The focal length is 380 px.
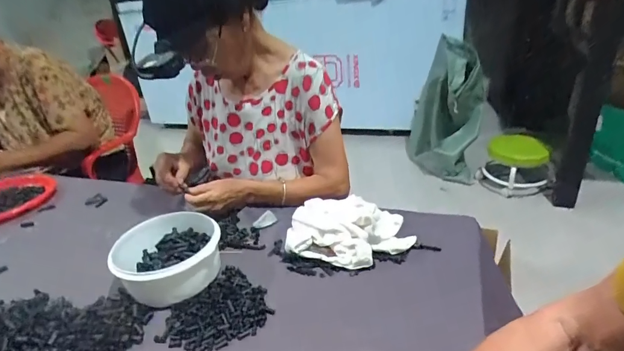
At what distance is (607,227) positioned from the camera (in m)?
1.597

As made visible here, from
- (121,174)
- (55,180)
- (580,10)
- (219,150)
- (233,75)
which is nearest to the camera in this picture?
(233,75)

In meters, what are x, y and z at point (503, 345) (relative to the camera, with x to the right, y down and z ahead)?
(0.181, 0.160, 0.354)

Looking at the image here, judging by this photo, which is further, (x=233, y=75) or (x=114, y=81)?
(x=114, y=81)

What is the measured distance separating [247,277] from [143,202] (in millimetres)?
420

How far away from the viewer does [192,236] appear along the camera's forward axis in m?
0.638

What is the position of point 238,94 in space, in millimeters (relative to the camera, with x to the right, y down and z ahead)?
(-151, -167, 774)

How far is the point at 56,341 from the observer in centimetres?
47.8

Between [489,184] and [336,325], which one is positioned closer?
[336,325]

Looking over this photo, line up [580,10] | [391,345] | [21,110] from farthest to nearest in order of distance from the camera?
[580,10] > [21,110] > [391,345]

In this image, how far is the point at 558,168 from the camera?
5.358 ft

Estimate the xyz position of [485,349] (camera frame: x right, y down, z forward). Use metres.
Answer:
(0.166, 0.167, 0.361)

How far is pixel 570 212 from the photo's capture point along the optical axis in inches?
64.60

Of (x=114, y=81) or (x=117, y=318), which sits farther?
(x=114, y=81)

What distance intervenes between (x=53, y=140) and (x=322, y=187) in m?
0.941

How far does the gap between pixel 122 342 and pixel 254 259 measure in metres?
0.233

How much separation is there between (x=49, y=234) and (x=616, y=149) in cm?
202.9

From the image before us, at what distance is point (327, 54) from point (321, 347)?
5.716 feet

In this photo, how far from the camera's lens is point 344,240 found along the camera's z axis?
2.012 feet

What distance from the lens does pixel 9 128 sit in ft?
3.751

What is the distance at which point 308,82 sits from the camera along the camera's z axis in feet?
2.479

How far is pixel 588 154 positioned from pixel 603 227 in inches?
12.51

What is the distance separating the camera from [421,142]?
90.17 inches
